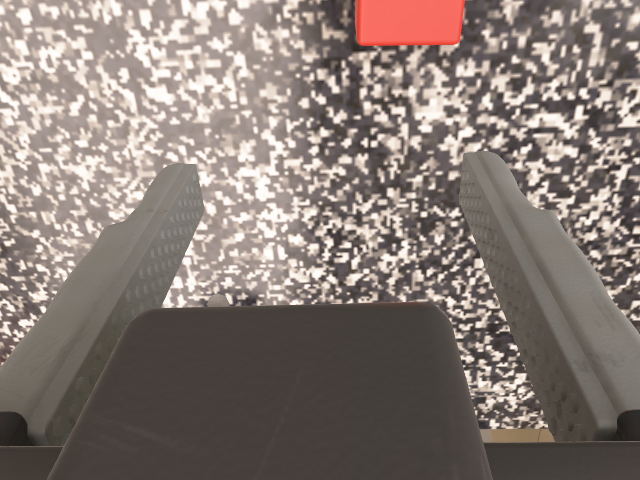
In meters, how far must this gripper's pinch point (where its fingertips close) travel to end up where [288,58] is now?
0.17

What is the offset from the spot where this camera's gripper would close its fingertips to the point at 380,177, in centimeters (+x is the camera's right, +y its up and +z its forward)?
(3.7, 2.3, 18.3)

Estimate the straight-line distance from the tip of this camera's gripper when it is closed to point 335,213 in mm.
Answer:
199

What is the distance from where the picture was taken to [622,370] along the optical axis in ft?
0.27

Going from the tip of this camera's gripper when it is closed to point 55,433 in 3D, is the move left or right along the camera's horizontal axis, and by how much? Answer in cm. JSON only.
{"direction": "left", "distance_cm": 4.4}

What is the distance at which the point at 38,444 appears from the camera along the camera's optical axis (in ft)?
0.27

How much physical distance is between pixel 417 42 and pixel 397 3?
21mm

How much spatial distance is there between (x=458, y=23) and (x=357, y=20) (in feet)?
0.16

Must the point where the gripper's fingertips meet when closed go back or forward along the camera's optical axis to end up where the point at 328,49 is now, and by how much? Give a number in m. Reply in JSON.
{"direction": "forward", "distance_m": 0.142}

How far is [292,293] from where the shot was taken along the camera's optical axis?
15.89 inches

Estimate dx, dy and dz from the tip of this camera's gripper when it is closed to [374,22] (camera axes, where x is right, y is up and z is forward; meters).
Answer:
(0.023, 0.085, 0.086)

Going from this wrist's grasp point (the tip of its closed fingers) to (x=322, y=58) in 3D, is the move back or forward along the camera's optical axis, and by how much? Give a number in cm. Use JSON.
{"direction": "forward", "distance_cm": 14.4}

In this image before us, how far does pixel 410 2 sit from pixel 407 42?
1.8 cm

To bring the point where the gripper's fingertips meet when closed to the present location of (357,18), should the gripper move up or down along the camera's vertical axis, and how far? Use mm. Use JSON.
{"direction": "up", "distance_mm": 88}

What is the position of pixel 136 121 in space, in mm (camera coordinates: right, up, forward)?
(-115, 74, 336)

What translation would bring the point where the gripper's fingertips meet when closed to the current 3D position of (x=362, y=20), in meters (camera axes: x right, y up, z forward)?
(0.017, 0.086, 0.086)

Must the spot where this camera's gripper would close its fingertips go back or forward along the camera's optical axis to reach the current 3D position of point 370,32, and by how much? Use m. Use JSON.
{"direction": "forward", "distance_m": 0.089}

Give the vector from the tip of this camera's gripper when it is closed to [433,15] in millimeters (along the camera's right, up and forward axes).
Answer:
(50, 87, 84)

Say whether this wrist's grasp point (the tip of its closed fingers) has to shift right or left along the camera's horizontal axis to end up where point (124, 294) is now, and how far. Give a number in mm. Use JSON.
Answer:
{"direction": "left", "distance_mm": 43}

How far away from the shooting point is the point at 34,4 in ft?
0.99
